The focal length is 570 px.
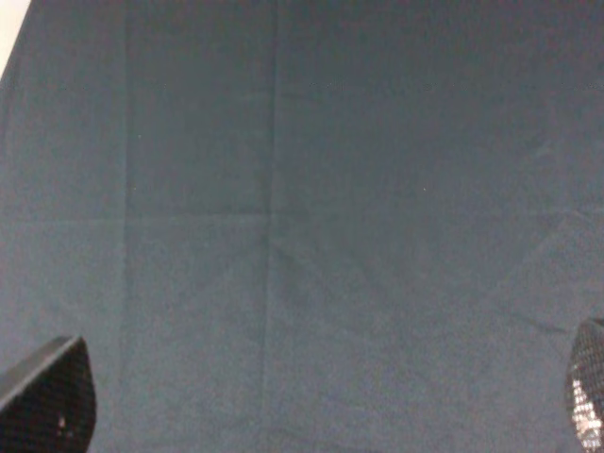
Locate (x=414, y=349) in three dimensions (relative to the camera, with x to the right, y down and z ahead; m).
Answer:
(0.066, 0.074, 0.354)

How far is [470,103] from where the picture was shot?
17.72 inches

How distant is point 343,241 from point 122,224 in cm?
15.5

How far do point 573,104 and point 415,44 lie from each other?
5.25 inches

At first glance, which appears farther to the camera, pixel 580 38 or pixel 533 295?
pixel 580 38

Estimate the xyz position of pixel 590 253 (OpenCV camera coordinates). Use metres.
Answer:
(0.188, 0.016, 0.385)

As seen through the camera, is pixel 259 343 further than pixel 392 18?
No

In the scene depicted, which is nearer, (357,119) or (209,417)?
(209,417)

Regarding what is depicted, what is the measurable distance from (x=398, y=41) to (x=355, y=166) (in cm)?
13.4

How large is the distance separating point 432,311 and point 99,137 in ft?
0.907

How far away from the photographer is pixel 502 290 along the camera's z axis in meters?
0.373

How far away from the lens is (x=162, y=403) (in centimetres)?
34.0

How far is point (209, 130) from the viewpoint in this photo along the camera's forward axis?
0.440 meters

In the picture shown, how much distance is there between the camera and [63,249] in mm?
390

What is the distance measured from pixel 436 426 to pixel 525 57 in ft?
1.012

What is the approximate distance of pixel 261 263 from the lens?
0.384 metres

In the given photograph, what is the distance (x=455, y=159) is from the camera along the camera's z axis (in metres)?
0.424

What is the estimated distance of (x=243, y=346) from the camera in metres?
0.356

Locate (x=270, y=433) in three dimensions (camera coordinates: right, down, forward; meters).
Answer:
(-0.021, 0.117, 0.331)

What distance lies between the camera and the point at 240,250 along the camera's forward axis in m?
0.389

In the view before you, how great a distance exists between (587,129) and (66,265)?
388 millimetres
